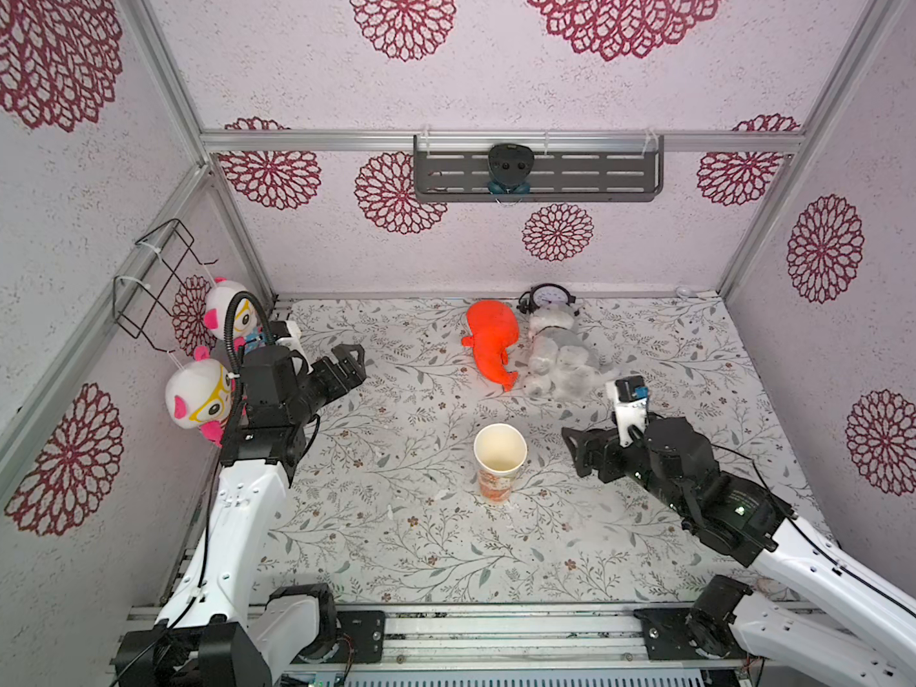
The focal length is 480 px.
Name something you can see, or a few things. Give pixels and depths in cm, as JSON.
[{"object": "black wire basket", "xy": [146, 297], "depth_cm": 76.9}, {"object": "white grey plush rabbit", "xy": [560, 365], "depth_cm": 96.6}, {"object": "small alarm clock", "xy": [540, 294], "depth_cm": 121.6}]
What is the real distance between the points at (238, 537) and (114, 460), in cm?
43.8
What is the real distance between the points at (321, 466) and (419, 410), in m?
0.22
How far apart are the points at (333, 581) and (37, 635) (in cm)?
37.8
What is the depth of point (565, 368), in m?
0.97
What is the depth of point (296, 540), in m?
0.85
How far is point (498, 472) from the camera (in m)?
0.76
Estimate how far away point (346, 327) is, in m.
1.18
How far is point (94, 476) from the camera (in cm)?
71.1
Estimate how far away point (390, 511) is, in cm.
88.6
